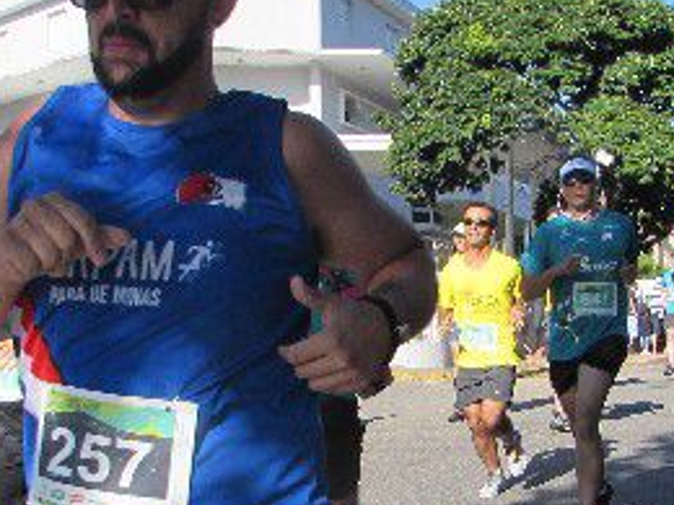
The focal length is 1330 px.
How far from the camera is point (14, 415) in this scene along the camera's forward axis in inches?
221

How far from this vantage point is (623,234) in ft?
25.4

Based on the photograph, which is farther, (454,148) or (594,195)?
(454,148)

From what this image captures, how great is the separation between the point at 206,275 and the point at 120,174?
0.25m

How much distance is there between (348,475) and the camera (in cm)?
516

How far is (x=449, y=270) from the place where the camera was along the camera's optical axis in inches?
363

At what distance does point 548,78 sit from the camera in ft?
113

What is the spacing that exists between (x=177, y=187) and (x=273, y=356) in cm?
33

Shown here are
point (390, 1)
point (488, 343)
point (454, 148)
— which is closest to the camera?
point (488, 343)

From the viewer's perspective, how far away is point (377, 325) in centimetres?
220

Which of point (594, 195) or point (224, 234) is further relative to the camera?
point (594, 195)

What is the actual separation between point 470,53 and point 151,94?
32773 millimetres

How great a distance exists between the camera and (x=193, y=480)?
84.8 inches

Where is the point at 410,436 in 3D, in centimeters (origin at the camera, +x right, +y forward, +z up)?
(69, 1235, -173)

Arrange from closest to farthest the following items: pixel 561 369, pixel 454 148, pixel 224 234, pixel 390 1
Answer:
pixel 224 234
pixel 561 369
pixel 454 148
pixel 390 1

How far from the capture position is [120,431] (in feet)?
7.19

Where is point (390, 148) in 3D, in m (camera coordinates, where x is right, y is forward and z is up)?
(1.41, 35.55, 2.72)

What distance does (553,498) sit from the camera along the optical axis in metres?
8.48

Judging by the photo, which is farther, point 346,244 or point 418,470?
point 418,470

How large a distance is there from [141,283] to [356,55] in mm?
37878

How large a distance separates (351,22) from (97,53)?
141ft

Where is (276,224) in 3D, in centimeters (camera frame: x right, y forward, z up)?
(-10, 228, 5)

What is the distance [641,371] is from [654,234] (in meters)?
14.8
